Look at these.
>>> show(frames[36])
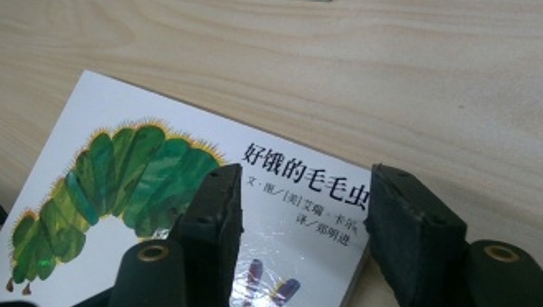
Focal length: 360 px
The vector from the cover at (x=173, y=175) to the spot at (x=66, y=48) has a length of 161 mm.
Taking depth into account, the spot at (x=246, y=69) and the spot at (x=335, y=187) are 79 mm apart.
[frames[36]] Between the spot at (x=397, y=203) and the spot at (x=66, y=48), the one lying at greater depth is the spot at (x=66, y=48).
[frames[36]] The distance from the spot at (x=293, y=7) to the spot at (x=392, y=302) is 136 mm.
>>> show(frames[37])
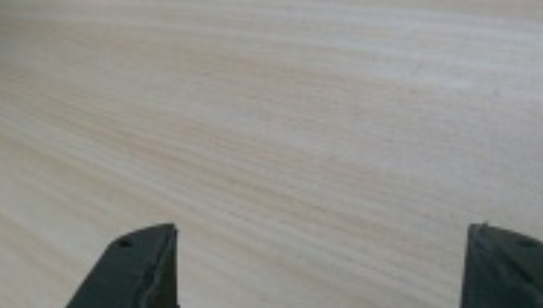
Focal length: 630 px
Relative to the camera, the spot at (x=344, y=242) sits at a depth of 152 mm.
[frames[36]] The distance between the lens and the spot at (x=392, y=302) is 116 mm.
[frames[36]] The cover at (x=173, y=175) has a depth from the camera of 153 mm.
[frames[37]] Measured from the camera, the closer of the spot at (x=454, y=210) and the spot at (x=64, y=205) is the spot at (x=454, y=210).
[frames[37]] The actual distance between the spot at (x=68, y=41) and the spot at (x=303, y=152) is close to 136 mm.
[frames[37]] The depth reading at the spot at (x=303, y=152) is 172 mm.
